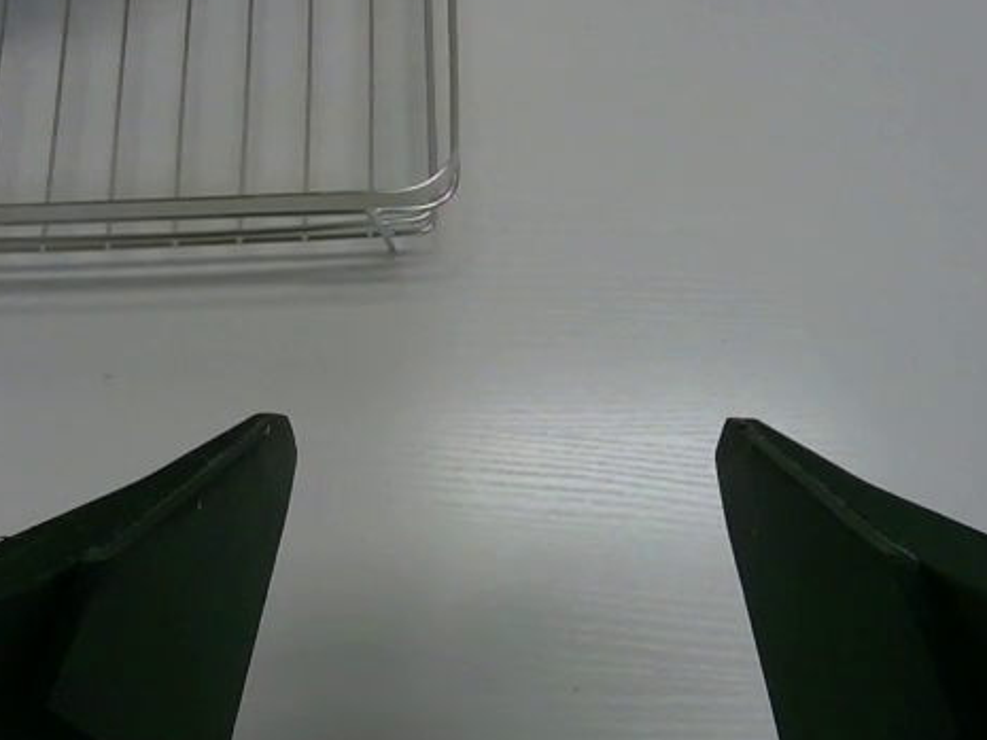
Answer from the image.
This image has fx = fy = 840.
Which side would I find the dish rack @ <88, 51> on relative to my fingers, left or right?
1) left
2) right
1) left
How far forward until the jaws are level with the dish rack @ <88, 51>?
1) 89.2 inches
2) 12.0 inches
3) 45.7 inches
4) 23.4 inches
2) 12.0 inches
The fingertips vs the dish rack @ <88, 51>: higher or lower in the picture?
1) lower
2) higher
1) lower
